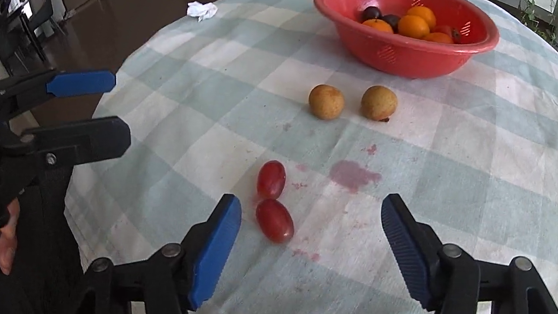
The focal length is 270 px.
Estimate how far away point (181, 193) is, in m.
0.169
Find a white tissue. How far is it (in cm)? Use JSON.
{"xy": [197, 10], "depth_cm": 35.1}
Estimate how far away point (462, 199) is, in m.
0.155
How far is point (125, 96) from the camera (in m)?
0.250
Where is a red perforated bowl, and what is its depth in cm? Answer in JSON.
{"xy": [341, 0], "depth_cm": 28.2}
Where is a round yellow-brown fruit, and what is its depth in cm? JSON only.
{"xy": [326, 102], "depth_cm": 19.7}
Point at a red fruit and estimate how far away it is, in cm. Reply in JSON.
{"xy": [274, 219], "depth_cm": 14.1}
